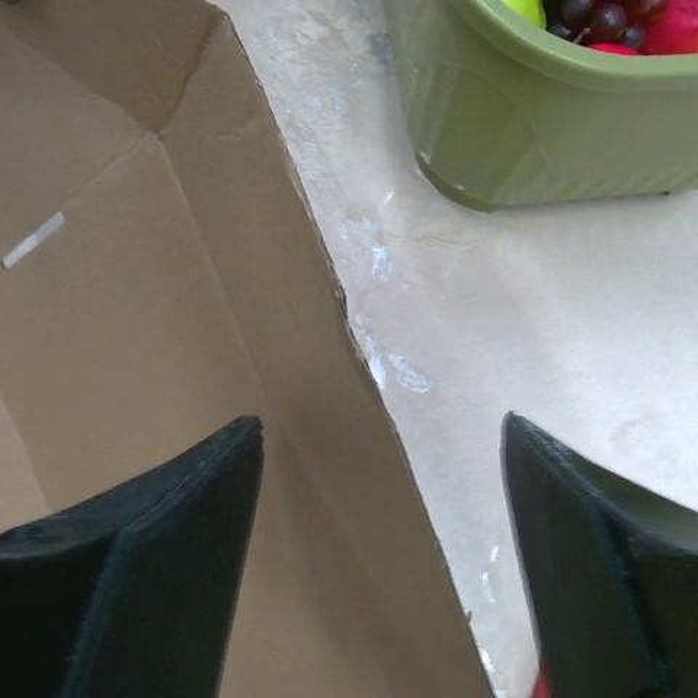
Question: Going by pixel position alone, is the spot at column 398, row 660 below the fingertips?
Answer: yes

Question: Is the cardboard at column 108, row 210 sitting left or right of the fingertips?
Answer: left

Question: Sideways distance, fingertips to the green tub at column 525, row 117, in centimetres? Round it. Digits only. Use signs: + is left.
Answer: -7

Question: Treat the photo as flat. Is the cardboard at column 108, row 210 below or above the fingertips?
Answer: above

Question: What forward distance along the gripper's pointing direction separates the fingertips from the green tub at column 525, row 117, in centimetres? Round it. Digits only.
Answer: 17

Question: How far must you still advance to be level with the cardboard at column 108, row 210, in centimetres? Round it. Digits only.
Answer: 5

